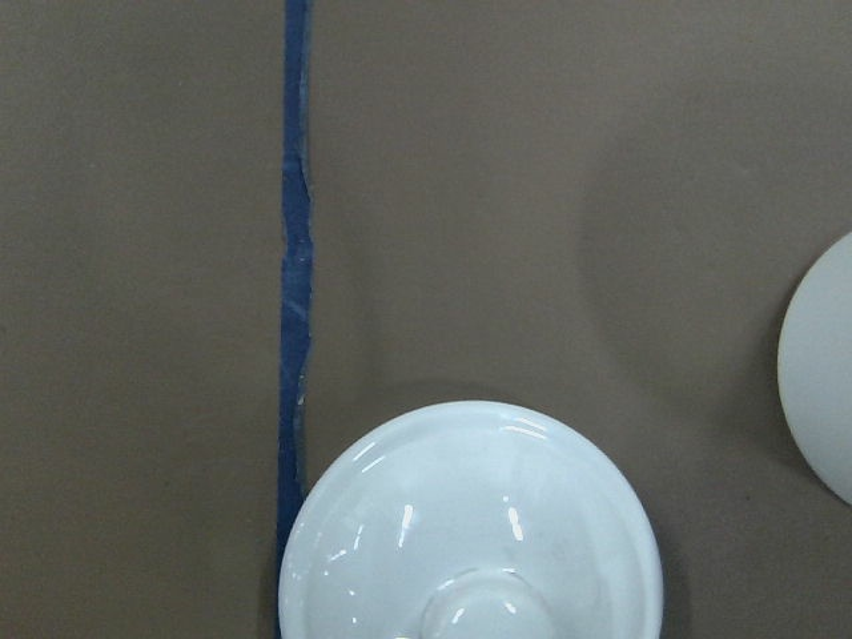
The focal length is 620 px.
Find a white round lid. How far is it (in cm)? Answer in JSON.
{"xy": [471, 519], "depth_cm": 16.7}
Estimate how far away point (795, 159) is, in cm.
19.8
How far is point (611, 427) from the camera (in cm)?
19.1
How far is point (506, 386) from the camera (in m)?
0.190
